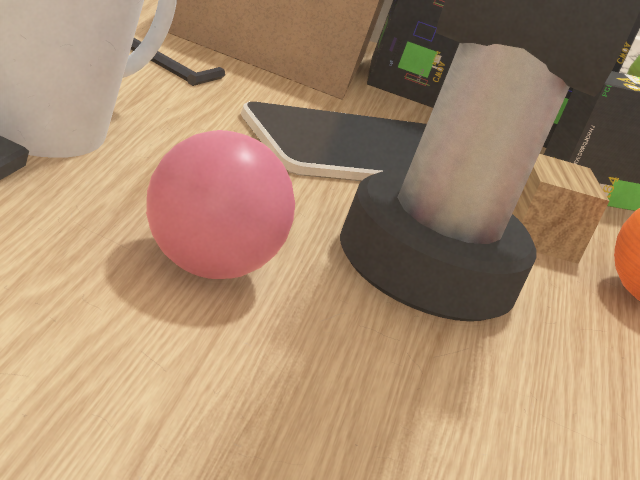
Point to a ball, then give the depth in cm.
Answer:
(220, 204), 53.4 cm

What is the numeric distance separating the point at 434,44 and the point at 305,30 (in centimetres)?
9.7

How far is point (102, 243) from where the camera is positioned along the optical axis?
0.571 m

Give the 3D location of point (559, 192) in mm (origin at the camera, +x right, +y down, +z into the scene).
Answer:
(134, -27, 704)

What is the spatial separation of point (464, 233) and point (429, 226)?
0.057 feet

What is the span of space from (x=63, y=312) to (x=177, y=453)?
90mm

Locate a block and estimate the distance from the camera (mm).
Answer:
(561,207), 709 mm

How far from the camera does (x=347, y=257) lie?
24.87 inches

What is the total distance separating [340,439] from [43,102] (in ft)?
0.756

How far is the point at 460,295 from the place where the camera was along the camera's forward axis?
606 mm

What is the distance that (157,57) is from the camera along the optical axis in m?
0.777

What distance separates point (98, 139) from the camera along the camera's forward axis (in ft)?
2.124

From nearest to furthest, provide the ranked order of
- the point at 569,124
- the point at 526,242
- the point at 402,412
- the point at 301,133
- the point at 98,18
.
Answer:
the point at 402,412
the point at 98,18
the point at 526,242
the point at 301,133
the point at 569,124

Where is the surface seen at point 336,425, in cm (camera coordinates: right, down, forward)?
(0.7, 7.5, 50.7)

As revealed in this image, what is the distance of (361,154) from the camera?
0.740 meters

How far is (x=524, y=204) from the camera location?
28.14 inches

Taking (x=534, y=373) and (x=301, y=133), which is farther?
(x=301, y=133)

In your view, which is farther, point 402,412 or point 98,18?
point 98,18

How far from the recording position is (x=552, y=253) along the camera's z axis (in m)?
0.723
